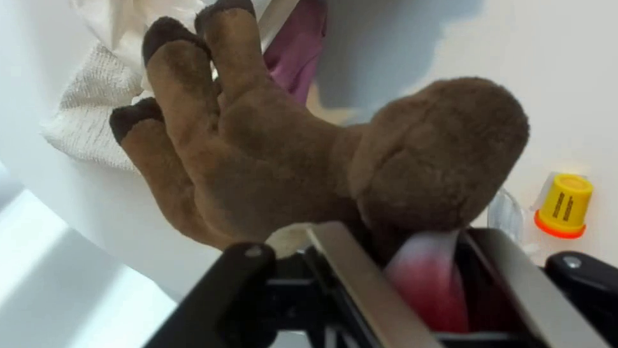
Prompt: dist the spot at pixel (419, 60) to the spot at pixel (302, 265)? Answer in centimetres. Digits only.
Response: 38.0

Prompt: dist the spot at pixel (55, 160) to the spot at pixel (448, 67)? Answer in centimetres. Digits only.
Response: 55.1

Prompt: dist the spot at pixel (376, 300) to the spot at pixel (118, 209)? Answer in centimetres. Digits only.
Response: 68.3

